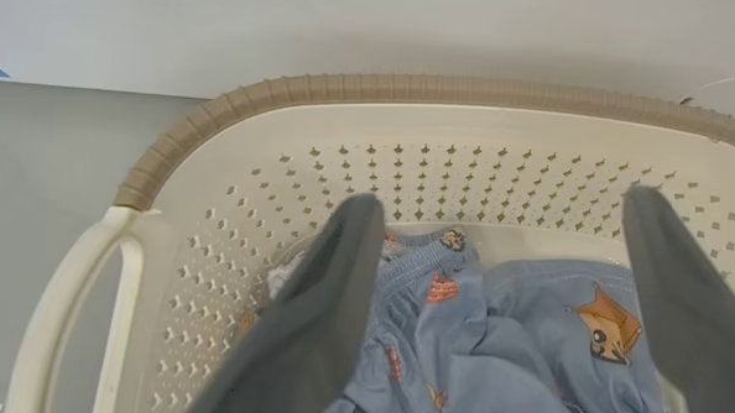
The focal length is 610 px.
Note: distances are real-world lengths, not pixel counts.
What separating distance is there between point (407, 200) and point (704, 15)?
18.8 centimetres

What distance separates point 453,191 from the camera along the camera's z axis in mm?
334

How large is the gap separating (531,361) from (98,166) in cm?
28.0

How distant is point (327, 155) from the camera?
29.0 centimetres

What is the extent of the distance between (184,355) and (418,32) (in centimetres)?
17.2

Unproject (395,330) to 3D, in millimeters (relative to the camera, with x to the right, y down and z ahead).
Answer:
(16, 65, 333)

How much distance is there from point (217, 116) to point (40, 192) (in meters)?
0.201

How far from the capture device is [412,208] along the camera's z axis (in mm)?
357

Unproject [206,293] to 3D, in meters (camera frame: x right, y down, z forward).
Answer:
(-0.070, 0.038, 0.309)

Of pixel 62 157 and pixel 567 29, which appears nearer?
pixel 567 29

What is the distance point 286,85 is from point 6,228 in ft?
0.758

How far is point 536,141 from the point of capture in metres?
0.276

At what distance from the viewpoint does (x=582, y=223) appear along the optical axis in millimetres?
357

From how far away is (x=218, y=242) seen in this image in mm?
303

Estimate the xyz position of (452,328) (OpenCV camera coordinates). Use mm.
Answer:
(45, 64, 327)

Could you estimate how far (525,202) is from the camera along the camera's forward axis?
342mm

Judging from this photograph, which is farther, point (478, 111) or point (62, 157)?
point (62, 157)

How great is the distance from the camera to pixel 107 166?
40.8cm

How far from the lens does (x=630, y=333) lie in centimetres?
33.9

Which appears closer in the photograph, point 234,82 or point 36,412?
point 36,412

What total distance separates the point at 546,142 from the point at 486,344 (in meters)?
0.114
